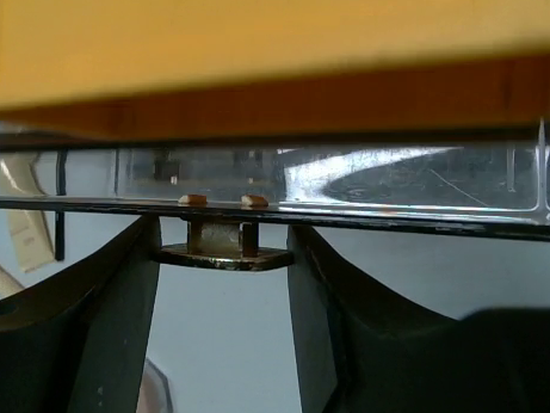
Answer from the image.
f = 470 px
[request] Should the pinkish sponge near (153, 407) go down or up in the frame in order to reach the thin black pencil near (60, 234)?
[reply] up
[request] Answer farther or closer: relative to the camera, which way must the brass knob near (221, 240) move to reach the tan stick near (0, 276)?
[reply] farther
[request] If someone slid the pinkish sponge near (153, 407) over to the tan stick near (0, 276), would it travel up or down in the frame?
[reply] up
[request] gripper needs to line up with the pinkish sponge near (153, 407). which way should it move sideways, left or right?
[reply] left
